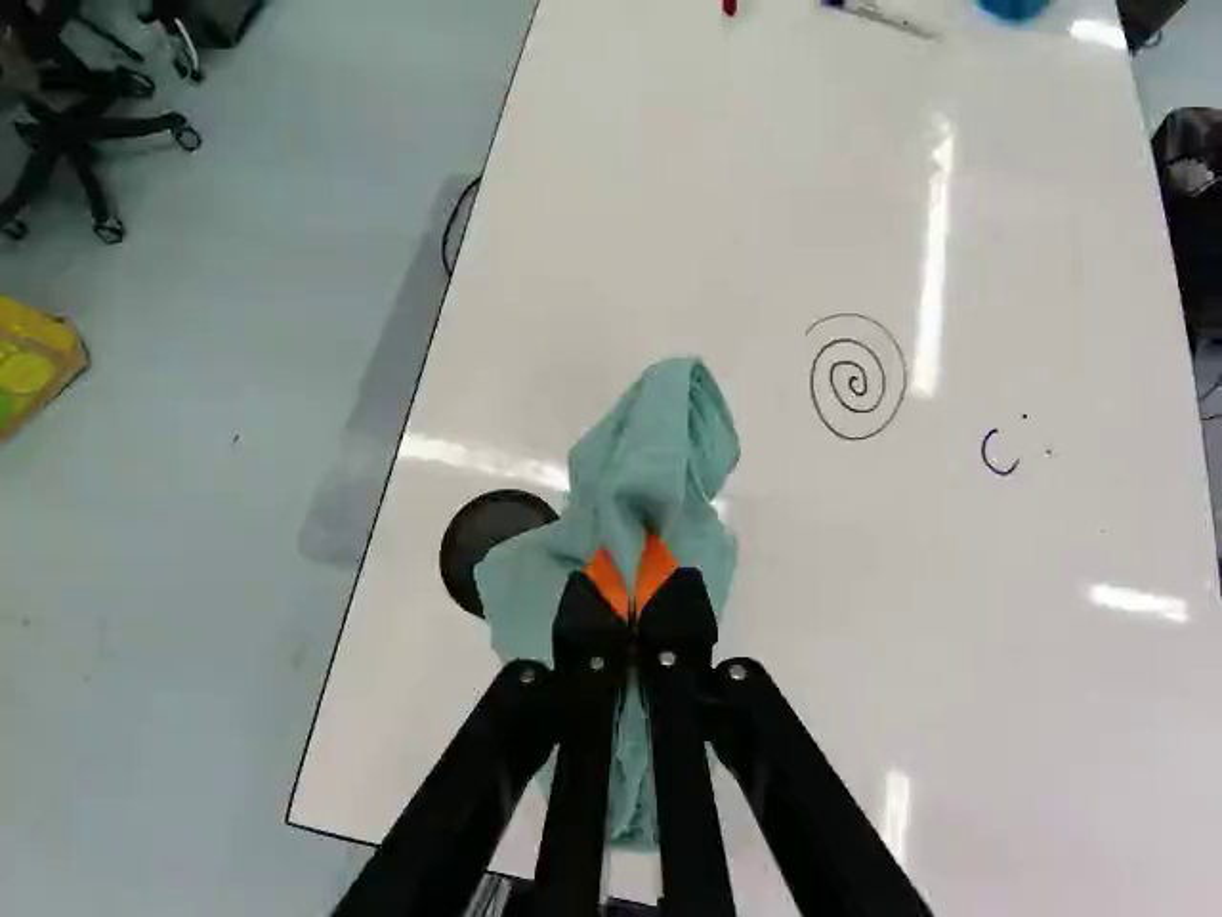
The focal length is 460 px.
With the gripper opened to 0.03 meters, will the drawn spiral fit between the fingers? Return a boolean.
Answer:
False
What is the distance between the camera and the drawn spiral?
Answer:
0.348 meters.
